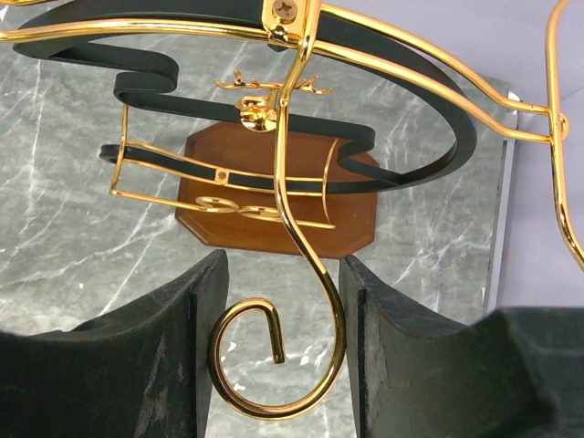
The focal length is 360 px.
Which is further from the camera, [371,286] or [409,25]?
[409,25]

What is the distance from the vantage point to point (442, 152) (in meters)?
0.436

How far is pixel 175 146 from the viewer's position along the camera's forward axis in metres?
0.394

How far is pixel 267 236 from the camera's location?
1.249 feet

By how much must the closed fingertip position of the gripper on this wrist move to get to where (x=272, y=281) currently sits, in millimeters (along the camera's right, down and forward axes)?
(-25, 53, 237)

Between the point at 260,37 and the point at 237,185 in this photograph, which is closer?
the point at 260,37

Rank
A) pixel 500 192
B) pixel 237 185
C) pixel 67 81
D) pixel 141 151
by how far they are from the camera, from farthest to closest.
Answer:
pixel 500 192 → pixel 67 81 → pixel 237 185 → pixel 141 151

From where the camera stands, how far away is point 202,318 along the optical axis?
10.6 centimetres

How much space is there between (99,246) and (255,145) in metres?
0.194

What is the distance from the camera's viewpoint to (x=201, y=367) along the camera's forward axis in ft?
0.345

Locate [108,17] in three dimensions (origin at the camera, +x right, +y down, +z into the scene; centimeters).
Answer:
(-6.2, -6.5, 11.6)

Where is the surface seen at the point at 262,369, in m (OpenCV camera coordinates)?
(-0.038, 0.159, 0.373)

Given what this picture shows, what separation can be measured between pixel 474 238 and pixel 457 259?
34 millimetres

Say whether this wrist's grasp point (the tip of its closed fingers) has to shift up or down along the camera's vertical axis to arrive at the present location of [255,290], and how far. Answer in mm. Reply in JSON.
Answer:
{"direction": "down", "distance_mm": 62}

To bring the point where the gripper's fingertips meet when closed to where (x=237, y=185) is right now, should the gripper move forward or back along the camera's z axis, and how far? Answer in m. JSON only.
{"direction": "forward", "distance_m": 0.210}

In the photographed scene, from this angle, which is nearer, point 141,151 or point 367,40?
point 367,40

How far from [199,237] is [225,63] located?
0.205 m

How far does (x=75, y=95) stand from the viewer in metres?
0.387

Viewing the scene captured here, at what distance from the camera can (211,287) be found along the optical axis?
0.382 ft

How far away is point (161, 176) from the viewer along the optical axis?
388mm

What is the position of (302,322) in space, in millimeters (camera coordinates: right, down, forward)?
(4, 114, 385)

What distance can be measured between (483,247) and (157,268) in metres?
0.372

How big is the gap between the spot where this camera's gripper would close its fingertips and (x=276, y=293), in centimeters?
24.6

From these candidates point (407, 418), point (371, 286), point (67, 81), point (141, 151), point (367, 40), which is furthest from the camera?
point (67, 81)

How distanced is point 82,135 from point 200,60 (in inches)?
6.04

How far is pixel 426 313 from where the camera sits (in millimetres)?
85

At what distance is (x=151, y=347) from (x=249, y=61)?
40.8 centimetres
